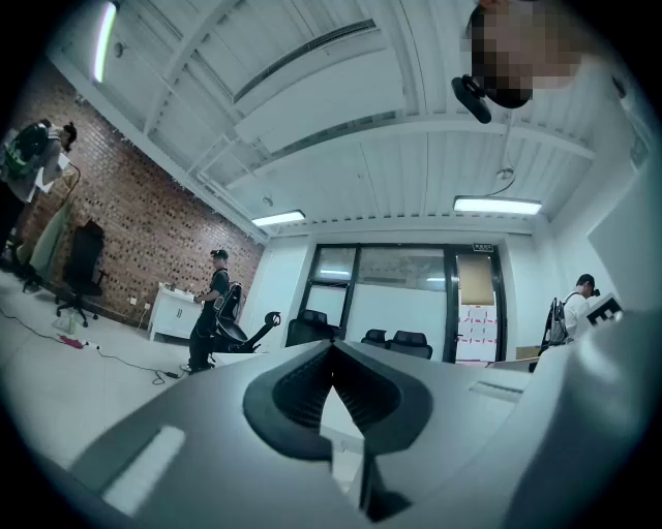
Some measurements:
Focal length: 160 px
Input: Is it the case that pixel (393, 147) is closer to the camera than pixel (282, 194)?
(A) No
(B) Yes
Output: (B) Yes
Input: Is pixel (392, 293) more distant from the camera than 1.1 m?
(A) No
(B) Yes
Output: (B) Yes
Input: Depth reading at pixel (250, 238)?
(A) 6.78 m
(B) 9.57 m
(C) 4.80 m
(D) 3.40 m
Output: (D) 3.40 m
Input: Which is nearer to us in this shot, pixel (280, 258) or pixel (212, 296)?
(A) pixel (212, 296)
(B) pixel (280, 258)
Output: (A) pixel (212, 296)
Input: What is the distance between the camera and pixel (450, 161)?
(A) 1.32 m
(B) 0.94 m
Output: (A) 1.32 m
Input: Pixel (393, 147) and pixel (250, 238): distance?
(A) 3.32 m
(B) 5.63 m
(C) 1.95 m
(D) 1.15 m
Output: (A) 3.32 m
